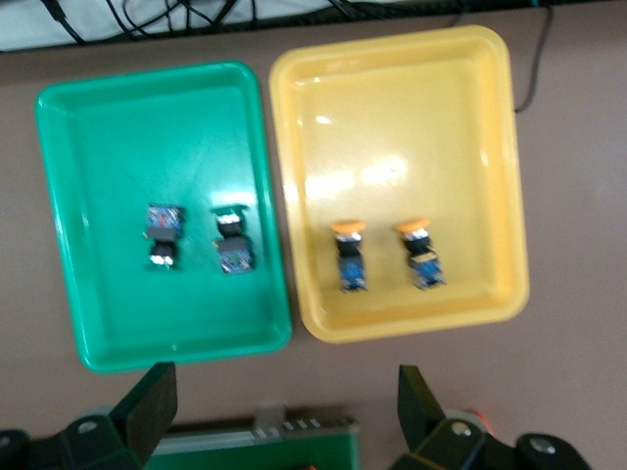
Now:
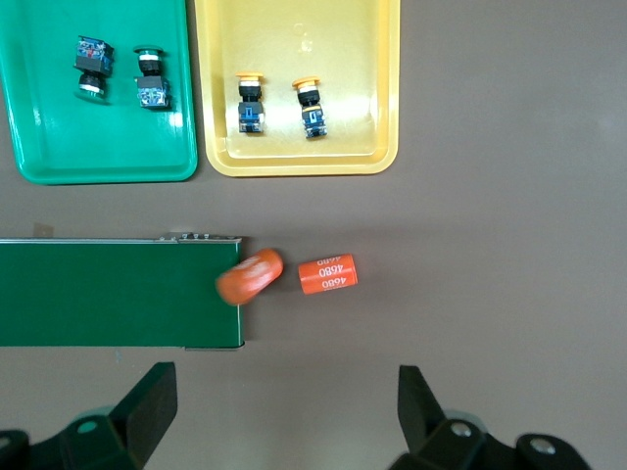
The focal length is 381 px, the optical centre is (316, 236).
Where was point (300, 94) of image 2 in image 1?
[407, 241]
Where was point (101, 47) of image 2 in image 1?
[174, 213]
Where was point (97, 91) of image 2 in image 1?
[170, 263]
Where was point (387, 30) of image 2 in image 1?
[497, 157]
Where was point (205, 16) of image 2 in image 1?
[292, 166]
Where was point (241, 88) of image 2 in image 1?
[339, 243]
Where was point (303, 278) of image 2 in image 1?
hidden
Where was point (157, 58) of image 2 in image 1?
[238, 218]
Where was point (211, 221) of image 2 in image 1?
[307, 393]
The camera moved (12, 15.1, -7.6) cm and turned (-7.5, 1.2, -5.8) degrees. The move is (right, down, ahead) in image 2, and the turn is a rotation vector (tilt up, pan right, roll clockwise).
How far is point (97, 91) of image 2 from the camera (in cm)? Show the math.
In image 1: (170, 263)
Lens distortion: small
Corrected for the turn = (170, 263) rotated by (7.5, -1.2, 5.8) degrees = (161, 198)
Shift in y = 198 − 91 = 107 px
Pixels from centre = 198 − 236 = -38 px
Depth = (focal length × move down − pixels from centre × move ahead) / shift = (381 × 15.1 − (-38) × (-7.6)) / 107 = (5753.1 − 288.8) / 107 = 5464.3 / 107 = 51.1 cm
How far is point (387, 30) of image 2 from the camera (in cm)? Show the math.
In image 1: (497, 157)
Lens distortion: small
Corrected for the turn = (497, 157) rotated by (7.5, -1.2, 5.8) degrees = (503, 123)
Shift in x = 503 − 387 = 116 px
Pixels from centre = 503 − 316 = 187 px
Depth = (focal length × move right − pixels from centre × move ahead) / shift = (381 × 12 − 187 × (-7.6)) / 116 = (4572 − (-1421.2)) / 116 = 5993.2 / 116 = 51.7 cm
